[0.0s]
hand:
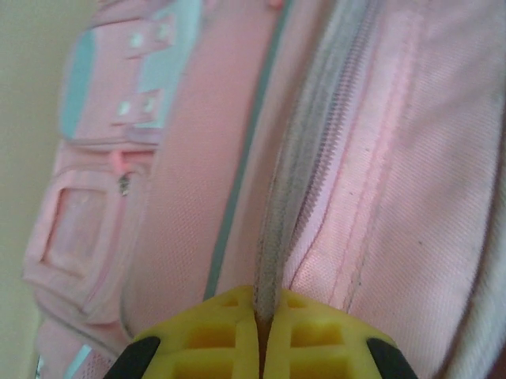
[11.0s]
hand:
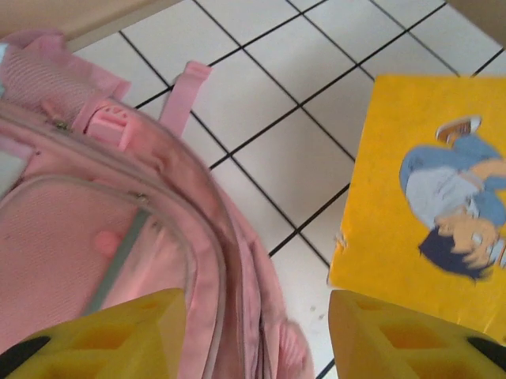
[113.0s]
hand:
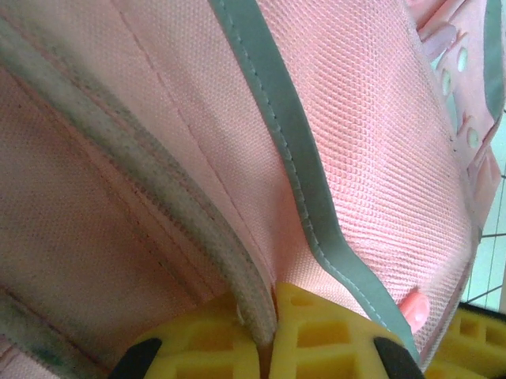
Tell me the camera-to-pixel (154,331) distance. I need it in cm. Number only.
6.7
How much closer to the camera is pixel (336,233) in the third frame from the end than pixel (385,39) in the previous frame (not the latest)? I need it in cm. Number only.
29.3
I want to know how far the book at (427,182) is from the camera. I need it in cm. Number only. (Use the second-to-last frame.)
19.6
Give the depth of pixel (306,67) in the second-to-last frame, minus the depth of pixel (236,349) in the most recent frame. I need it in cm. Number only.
30.4
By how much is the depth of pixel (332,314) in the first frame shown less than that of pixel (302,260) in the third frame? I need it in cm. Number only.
3.4
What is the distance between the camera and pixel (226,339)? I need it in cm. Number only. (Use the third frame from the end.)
7.1
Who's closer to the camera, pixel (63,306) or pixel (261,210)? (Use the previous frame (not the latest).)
pixel (63,306)
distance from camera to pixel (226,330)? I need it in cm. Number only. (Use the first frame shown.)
7.1
